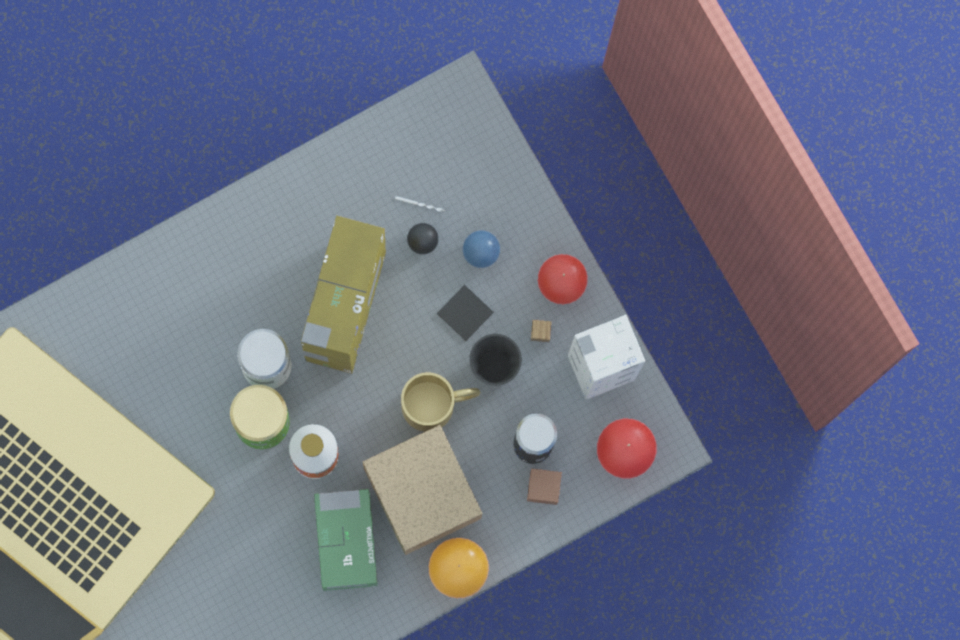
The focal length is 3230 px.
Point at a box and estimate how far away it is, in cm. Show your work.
Location: (345, 540)
Opposite edges: (341, 491), (349, 588)
Size in the image = sqrt((349 - 341)^2 + (588 - 491)^2) = 97 px
True size ≈ 12.7 cm
Distance from the camera = focal length * true size / size in the image = 3230 * 12.7 / 97 = 422.9 cm
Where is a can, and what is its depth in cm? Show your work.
Location: (260, 417)
Opposite edges: (245, 388), (274, 445)
Size in the image = sqrt((274 - 245)^2 + (445 - 388)^2) = 64 px
True size ≈ 8.6 cm
Distance from the camera = focal length * true size / size in the image = 3230 * 8.6 / 64 = 434.0 cm
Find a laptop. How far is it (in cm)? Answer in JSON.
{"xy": [78, 501], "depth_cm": 428.9}
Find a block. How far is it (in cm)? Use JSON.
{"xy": [540, 331], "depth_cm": 432.2}
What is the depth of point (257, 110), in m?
5.089
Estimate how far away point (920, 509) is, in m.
5.019
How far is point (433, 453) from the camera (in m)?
4.236
